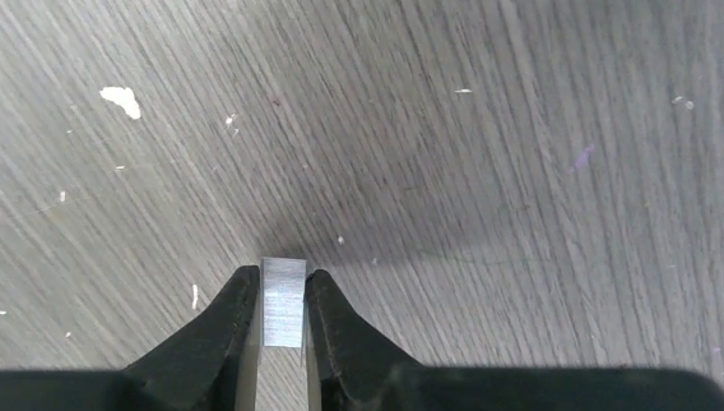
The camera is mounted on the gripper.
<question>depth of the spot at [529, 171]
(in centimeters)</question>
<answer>14.1</answer>
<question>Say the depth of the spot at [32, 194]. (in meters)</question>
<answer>0.146</answer>
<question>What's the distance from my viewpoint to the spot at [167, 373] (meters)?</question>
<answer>0.074</answer>
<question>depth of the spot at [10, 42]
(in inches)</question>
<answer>4.8</answer>
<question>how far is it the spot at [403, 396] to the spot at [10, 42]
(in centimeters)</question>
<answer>13.3</answer>
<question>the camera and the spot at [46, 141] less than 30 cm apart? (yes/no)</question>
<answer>Yes</answer>
